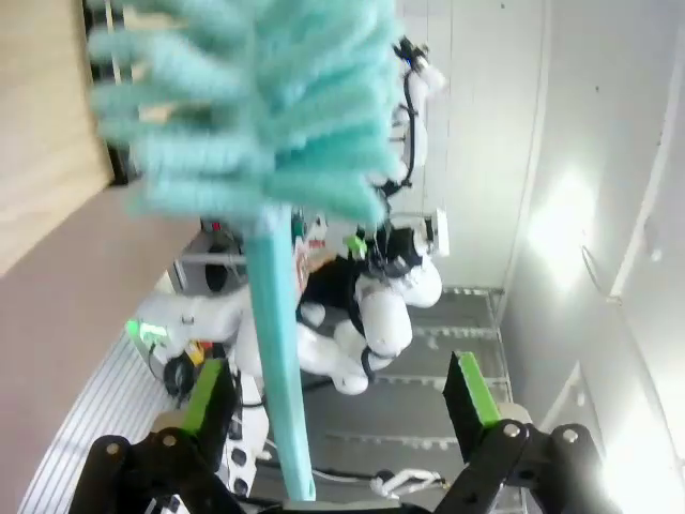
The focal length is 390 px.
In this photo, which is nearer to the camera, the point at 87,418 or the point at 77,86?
the point at 77,86

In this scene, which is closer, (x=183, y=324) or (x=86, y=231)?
(x=86, y=231)

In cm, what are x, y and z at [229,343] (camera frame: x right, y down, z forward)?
(-27.8, 20.7, 99.5)

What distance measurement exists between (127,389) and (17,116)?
0.934 metres

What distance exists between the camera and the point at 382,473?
5.367 ft

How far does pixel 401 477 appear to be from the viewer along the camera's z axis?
1.608 m

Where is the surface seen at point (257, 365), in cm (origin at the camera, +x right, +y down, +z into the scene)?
(-19.2, 25.2, 94.1)

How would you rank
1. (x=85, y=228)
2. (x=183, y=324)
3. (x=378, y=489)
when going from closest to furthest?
(x=85, y=228) → (x=183, y=324) → (x=378, y=489)

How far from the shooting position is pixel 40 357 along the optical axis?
21.42 inches

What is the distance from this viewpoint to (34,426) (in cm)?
49.0

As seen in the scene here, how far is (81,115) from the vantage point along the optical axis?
0.213 meters

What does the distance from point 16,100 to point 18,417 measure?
1.916 ft

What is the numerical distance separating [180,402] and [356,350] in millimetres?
585

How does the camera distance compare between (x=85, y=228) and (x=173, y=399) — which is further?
(x=173, y=399)

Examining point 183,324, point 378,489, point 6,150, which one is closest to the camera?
point 6,150

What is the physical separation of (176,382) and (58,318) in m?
0.547

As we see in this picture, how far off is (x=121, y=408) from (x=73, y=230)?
0.501 m

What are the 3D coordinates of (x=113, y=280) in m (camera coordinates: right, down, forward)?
(-0.496, 0.033, 0.780)

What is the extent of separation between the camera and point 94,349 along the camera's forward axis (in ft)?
2.282

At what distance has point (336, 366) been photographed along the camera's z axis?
1.168m

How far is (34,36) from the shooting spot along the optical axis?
0.508 feet

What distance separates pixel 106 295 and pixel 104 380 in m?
0.250

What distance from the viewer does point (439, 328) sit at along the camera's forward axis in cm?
502.4
